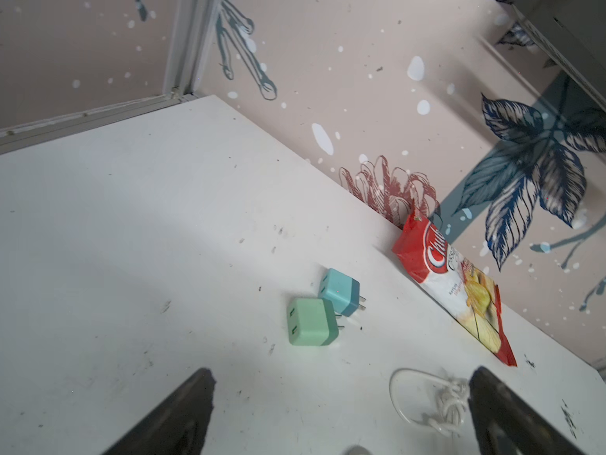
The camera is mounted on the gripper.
The horizontal offset in the image from the tool tip to the teal plug seen at (340,287) is 0.003 m right.
In the gripper's forward direction, the gap from the tips to the teal plug seen at (340,287) measures 0.195 m.
